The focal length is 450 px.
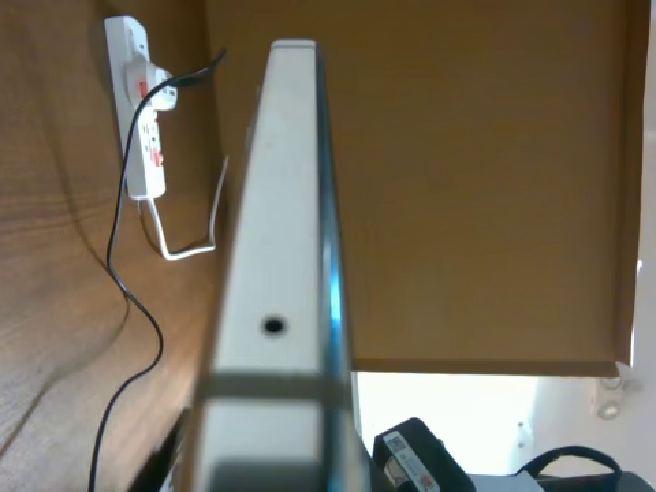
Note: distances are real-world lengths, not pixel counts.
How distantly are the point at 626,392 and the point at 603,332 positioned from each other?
2.094 m

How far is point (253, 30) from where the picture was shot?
0.890 m

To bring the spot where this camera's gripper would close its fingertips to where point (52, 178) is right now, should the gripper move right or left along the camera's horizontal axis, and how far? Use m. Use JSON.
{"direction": "left", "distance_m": 0.239}

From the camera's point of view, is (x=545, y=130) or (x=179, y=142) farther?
(x=545, y=130)

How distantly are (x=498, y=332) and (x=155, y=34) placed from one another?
0.852m

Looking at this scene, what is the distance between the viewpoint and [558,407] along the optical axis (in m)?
2.639

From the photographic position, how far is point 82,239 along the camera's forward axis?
41.6 centimetres

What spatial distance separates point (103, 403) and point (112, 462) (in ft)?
0.217

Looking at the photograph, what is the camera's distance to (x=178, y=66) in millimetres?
701

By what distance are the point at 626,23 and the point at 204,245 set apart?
87.2 cm

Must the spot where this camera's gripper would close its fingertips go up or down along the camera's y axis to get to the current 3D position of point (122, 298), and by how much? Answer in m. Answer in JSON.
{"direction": "down", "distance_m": 0.025}

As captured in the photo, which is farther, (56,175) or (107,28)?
(107,28)

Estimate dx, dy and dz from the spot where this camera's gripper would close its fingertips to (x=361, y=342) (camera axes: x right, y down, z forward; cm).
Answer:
(7.9, 17.9, 89.3)

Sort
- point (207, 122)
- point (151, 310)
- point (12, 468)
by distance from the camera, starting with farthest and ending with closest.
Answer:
point (207, 122) → point (151, 310) → point (12, 468)

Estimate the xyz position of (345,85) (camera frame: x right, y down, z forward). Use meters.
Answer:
(0.032, -0.321, 0.890)

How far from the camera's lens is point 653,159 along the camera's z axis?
7.566 feet

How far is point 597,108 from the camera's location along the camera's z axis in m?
0.876

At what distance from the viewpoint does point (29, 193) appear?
1.144 ft

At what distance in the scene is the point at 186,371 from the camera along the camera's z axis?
0.652m

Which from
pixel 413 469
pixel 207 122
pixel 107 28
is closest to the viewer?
pixel 413 469

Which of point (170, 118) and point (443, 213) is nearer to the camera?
point (170, 118)

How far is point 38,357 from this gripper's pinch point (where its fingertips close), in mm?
347

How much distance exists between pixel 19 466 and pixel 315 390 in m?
0.379

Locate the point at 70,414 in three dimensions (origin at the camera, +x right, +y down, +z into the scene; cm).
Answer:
(-23.3, 15.2, 38.3)

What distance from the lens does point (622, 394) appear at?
2605 mm

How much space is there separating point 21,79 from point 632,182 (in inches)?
39.25

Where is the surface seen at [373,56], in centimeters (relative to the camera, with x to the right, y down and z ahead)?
(8.8, -37.2, 87.8)
